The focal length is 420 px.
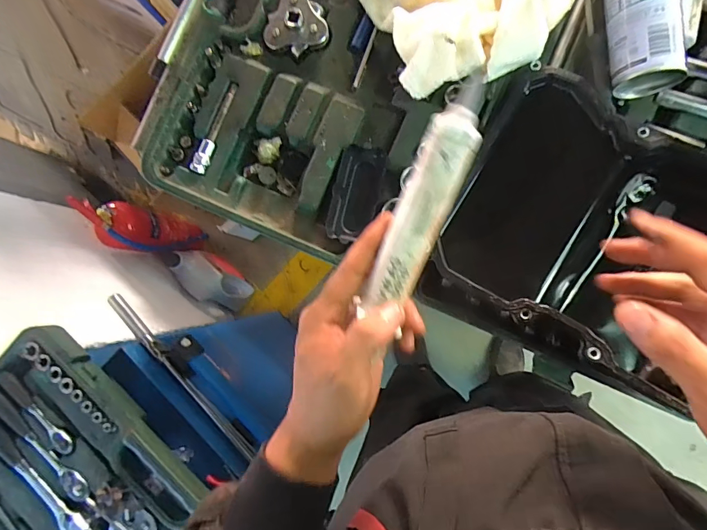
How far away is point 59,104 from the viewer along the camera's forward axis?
152.6cm

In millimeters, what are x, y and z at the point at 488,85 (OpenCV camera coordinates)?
(151, -200, 469)

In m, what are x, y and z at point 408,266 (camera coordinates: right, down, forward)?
(0.037, 0.001, 0.285)

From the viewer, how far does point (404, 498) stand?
1.080ft

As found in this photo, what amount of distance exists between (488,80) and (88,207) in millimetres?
1110

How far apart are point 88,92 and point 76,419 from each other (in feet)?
4.00

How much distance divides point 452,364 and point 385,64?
112.8 centimetres

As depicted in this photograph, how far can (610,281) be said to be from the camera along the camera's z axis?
30.3 cm

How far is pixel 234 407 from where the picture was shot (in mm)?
650

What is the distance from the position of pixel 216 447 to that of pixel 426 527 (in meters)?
0.41

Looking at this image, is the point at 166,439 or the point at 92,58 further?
the point at 92,58

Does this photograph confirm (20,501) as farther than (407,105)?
Yes

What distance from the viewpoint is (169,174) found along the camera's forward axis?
50.5cm

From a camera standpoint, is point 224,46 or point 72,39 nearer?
point 224,46

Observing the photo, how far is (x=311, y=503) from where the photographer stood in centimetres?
32.7

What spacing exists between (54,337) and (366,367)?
0.52m

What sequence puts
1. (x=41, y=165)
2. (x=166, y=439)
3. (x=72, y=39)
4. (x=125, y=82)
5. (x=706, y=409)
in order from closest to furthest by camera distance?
(x=706, y=409) < (x=166, y=439) < (x=125, y=82) < (x=72, y=39) < (x=41, y=165)

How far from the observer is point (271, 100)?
0.50 metres

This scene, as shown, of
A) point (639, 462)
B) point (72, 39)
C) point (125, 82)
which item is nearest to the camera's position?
point (639, 462)

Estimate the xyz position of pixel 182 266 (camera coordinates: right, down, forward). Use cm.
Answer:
(-53.5, 0.4, 131.0)

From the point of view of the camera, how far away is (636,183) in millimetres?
454

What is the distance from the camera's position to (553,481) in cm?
28.9

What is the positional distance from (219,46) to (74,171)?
5.009 feet
